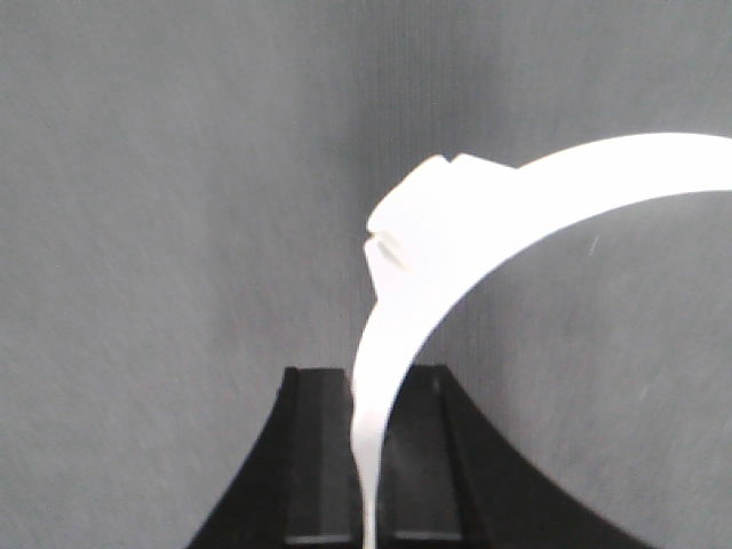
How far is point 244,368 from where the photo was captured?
232 mm

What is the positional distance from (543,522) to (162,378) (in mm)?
192

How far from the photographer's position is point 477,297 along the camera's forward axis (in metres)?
0.237

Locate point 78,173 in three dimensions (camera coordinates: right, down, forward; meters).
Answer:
(-0.117, -0.034, 0.233)

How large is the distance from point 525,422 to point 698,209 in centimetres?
11.3

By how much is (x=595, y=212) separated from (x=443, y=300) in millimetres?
29

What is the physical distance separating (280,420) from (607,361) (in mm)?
178

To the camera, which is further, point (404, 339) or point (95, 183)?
point (95, 183)

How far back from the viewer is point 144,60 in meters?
0.234

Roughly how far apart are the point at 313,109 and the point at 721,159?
169 mm

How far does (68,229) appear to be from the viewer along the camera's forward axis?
0.762 ft

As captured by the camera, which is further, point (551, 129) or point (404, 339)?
point (551, 129)

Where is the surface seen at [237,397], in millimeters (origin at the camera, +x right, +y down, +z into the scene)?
(-52, 58, 232)

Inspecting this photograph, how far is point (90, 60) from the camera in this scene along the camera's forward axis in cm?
23.3

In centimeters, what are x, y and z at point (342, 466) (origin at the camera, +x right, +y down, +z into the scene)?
(-0.3, 3.2, 8.7)

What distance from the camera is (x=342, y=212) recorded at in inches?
9.29

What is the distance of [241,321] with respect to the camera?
233 mm

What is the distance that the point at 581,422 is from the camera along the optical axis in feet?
0.766

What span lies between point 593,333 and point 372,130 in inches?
4.87

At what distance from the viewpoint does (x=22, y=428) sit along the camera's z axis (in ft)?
0.751

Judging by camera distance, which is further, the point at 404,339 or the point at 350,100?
the point at 350,100
